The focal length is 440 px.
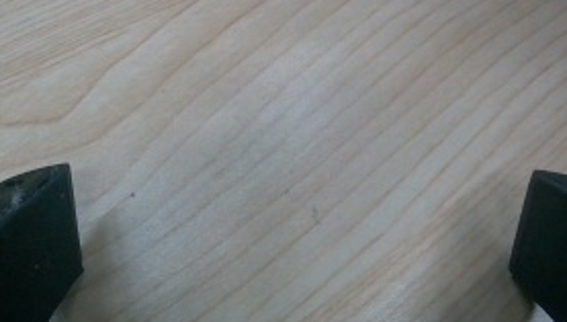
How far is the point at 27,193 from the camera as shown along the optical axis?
69 mm

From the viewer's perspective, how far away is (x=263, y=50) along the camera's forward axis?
120 millimetres

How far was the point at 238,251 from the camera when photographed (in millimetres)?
96

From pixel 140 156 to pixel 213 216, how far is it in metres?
0.023

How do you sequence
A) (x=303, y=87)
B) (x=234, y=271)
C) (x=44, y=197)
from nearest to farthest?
1. (x=44, y=197)
2. (x=234, y=271)
3. (x=303, y=87)

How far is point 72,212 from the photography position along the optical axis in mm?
79

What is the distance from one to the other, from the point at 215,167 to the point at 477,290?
0.209ft

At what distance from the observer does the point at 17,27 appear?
0.387ft

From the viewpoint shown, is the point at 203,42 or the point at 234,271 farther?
the point at 203,42

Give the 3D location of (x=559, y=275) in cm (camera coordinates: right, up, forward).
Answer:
(4.7, -2.0, 7.9)

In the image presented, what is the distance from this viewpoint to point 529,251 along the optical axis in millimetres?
86

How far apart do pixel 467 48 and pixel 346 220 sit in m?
0.062

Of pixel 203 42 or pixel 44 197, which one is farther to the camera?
pixel 203 42

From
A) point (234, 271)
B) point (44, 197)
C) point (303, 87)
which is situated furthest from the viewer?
point (303, 87)

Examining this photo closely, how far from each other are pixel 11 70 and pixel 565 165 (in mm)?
143

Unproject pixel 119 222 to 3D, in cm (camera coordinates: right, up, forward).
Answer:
(-3.7, -1.4, 9.7)

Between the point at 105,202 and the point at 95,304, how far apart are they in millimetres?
23

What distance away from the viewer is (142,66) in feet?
0.378

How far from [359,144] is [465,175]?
2.6 cm

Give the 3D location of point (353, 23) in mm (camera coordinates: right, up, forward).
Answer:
(19, 38, 126)

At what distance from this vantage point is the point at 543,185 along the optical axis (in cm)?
8.2

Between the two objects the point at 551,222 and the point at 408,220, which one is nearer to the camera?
the point at 551,222

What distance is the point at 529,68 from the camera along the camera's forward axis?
124mm
